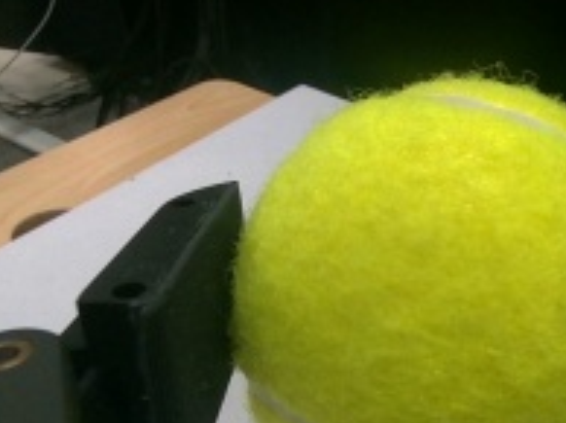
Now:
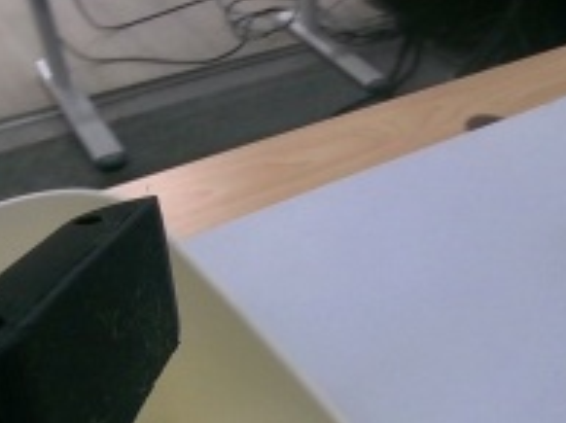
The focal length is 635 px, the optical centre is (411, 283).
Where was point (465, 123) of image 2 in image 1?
[12, 231]
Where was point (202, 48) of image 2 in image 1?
out of view
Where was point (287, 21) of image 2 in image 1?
out of view
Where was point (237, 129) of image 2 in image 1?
out of view
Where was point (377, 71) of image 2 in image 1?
hidden
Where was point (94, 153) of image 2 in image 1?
out of view
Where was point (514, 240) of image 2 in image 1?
out of view
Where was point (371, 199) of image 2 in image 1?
out of view
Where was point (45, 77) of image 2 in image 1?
out of view
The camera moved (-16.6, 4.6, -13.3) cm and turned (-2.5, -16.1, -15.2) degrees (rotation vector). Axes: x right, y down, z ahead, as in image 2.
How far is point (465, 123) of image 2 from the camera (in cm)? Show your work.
In image 1: (12, 231)
Lens distortion: small
Corrected for the turn = (12, 231) rotated by (2.5, 16.1, 15.2) degrees = (252, 141)
Shift in x = 252 − 465 = -213 px
Pixels from centre = 252 − 411 = -159 px
Depth = (focal length × move right − pixels from centre × move ahead) ÷ shift = (635 × (-16.6) − (-159) × (-13.3)) ÷ (-213) = (-10541 − 2114.7) ÷ (-213) = -12655.7 ÷ (-213) = 59.4 cm
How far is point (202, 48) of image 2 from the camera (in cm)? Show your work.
In image 1: out of view, so can't triangulate
Depth ≈ 195.4 cm
